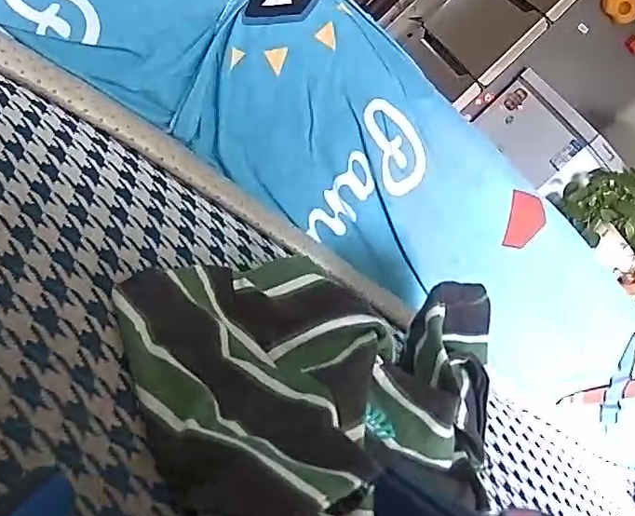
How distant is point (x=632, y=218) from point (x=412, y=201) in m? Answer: 1.54 meters.
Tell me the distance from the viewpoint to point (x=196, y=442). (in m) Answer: 0.31 meters.
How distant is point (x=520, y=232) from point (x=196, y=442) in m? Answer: 0.47 meters.
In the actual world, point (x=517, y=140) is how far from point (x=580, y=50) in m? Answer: 0.53 meters.
